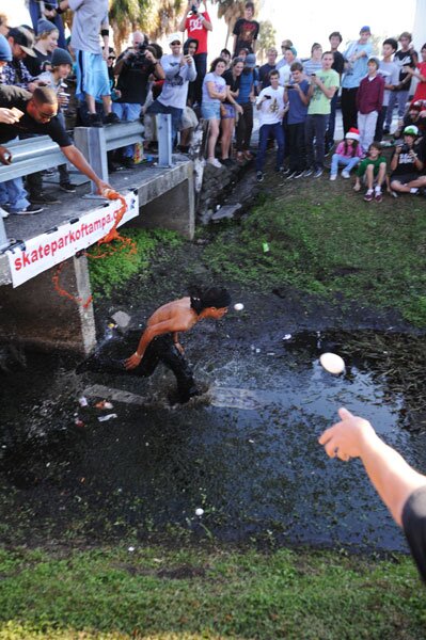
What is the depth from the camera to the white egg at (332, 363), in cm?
341.2
